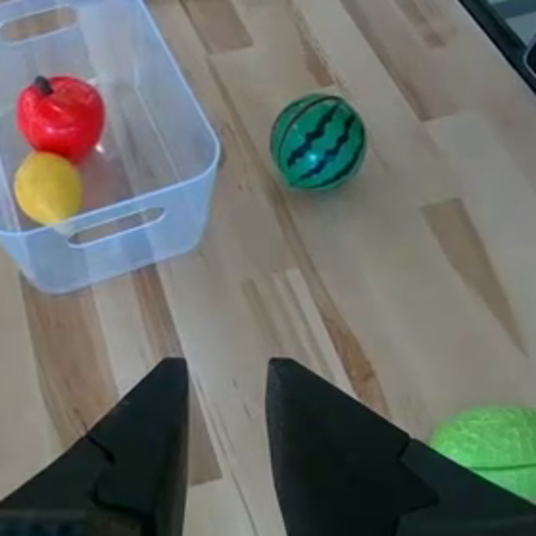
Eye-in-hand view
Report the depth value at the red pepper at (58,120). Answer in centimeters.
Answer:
Maybe 40.6 centimeters.
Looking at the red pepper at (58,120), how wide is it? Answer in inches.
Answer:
The red pepper at (58,120): about 2.3 inches.
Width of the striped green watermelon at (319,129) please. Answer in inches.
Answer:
Approximately 2.4 inches.
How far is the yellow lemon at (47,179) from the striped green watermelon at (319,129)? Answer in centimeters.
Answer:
They're about 17.5 centimeters apart.
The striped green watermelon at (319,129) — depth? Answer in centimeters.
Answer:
Roughly 39.4 centimeters from the viewpoint.
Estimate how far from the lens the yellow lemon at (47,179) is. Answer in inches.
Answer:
15.3 inches or so.
